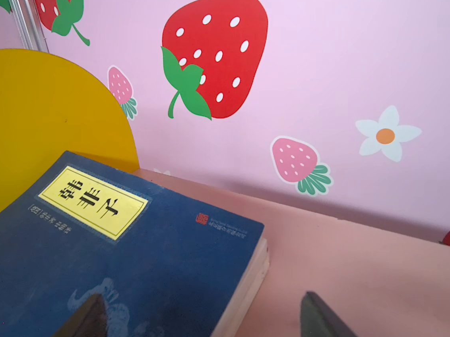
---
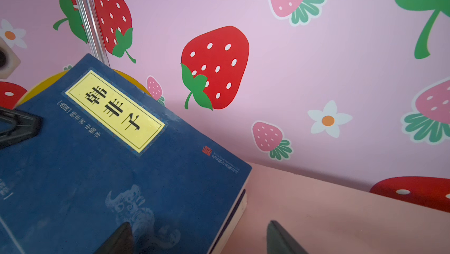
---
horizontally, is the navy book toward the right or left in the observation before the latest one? left
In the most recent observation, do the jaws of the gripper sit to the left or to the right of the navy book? right
